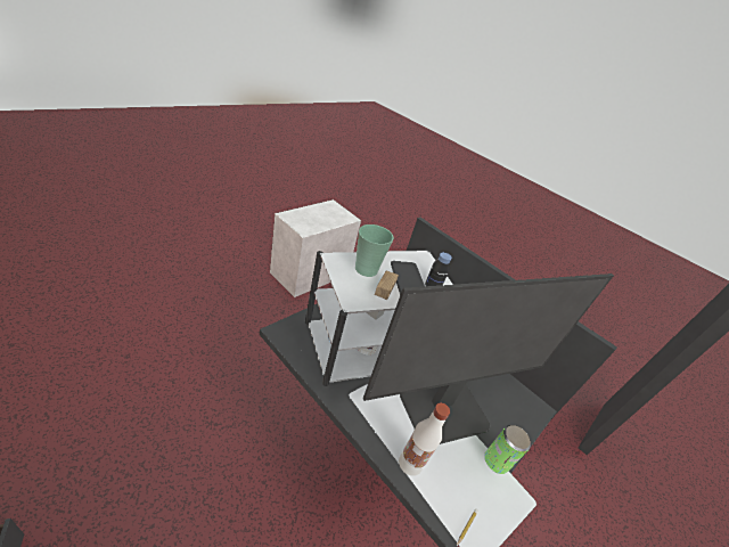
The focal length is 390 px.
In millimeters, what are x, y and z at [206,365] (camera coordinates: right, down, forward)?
(-765, 445, 1874)

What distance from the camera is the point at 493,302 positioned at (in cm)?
79.3

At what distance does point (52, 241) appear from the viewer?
2305 mm

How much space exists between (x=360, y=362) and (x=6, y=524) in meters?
1.16

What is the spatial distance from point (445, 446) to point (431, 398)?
0.13 m

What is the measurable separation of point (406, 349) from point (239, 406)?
1233 millimetres

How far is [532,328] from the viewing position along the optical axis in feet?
3.02

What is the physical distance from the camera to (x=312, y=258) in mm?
2269

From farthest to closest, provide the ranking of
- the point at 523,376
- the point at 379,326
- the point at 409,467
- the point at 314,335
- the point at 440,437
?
1. the point at 523,376
2. the point at 314,335
3. the point at 379,326
4. the point at 409,467
5. the point at 440,437

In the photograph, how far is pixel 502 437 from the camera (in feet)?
3.00

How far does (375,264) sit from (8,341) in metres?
1.84

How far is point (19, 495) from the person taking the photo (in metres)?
1.32

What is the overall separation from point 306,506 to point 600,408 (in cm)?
173.1

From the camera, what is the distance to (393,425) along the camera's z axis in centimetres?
100.1

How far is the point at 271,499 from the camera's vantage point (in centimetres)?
147.9

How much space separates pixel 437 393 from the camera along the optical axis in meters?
1.04

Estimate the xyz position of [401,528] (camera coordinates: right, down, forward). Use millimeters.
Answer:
(144, 988, 1499)

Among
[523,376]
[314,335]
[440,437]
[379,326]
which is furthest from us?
[523,376]

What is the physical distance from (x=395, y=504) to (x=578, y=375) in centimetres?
89.6

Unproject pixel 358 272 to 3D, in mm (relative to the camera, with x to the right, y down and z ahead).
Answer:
(-17, -2, 1022)

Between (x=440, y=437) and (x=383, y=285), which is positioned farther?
(x=383, y=285)

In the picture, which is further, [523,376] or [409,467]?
[523,376]
